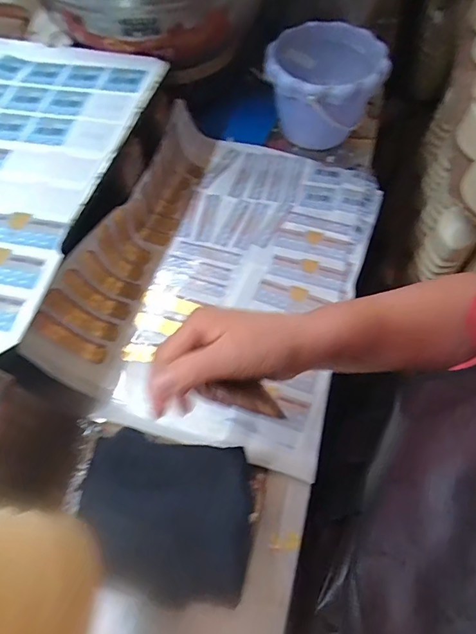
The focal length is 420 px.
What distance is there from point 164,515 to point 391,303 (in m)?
0.26

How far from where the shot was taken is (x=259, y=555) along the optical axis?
382 mm

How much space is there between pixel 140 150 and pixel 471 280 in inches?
14.94

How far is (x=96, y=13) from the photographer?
19.53 inches

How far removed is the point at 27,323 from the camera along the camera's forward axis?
35.9 centimetres

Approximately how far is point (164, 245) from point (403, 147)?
2.935ft

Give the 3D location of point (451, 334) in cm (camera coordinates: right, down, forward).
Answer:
(17.5, 1.4, 34.5)

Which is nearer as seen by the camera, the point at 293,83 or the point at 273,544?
the point at 273,544

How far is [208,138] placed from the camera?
0.64m

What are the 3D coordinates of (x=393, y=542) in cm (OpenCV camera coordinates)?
(9.7, 14.1, 26.4)

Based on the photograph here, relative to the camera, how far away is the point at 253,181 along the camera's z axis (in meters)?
0.60

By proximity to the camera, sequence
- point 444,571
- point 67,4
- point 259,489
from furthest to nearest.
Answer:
point 67,4, point 259,489, point 444,571

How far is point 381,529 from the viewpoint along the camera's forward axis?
27.7 cm

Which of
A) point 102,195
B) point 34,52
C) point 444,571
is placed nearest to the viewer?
point 444,571

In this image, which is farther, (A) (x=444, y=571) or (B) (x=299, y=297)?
(B) (x=299, y=297)

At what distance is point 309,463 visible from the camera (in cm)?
41.3

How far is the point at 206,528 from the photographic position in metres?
0.35

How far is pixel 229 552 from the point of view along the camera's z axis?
34.0cm

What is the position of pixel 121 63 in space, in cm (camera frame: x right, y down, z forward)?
(-14.3, -31.2, 51.8)

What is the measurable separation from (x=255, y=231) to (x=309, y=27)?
31.0 cm

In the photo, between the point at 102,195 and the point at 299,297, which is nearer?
the point at 102,195

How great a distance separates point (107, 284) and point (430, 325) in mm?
362

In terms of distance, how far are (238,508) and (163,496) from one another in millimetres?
65
